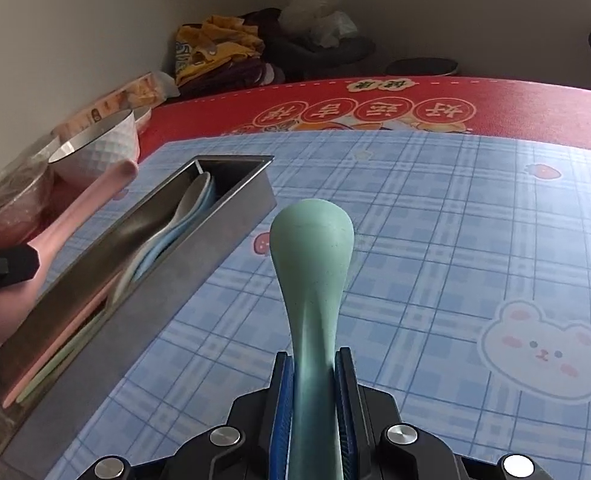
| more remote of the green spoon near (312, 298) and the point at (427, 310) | the point at (427, 310) |
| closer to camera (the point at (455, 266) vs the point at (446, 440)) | the point at (446, 440) |
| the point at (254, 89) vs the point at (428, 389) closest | the point at (428, 389) |
